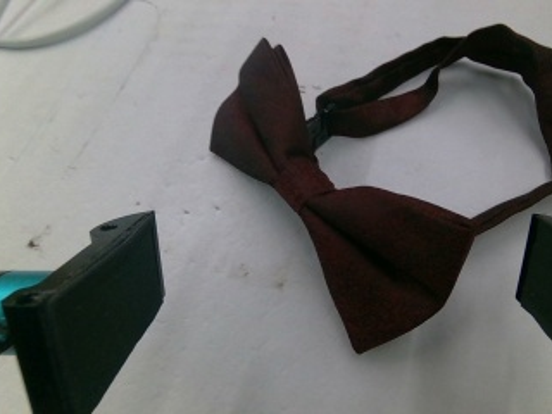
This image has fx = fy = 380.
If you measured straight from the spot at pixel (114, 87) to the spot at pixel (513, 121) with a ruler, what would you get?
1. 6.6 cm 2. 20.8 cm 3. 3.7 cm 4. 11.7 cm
2
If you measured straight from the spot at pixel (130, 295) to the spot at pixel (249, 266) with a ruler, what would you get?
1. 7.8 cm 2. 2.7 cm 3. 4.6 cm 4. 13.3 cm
1
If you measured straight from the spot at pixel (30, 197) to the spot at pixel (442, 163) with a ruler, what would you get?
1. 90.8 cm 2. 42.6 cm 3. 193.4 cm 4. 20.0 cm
4
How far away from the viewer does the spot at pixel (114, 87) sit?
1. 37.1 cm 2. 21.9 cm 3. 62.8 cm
2
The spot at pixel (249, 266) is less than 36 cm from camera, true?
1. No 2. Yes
2
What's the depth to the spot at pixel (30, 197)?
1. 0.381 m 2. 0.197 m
2
